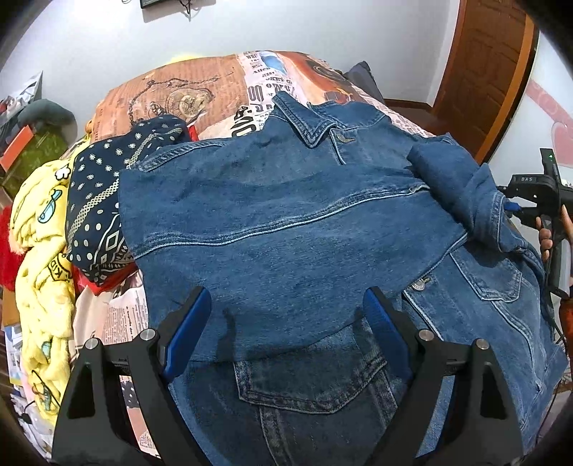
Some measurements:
Find out if pixel (384, 164) is farther than 50 cm from the camera
Write 1 for yes and 0 for no.
0
Find out if pixel (456, 190) is farther than 10 cm from the camera
Write 1 for yes and 0 for no.
1
Find out if pixel (237, 236) is farther than 40 cm from the camera
Write 1 for yes and 0 for no.
0
Find out if pixel (234, 375) is farther than 20 cm from the camera
Write 1 for yes and 0 for no.
0
Find out if pixel (438, 324) is farther than 5 cm from the camera
Write 1 for yes and 0 for no.
1
Find out if pixel (105, 314) is farther than 10 cm from the camera
Write 1 for yes and 0 for no.
1
Length of the straight line joining pixel (105, 314) and pixel (384, 164)?
Around 41.8 cm.
What's the distance between pixel (456, 190) and pixel (234, 375)?
Roughly 28.3 cm.
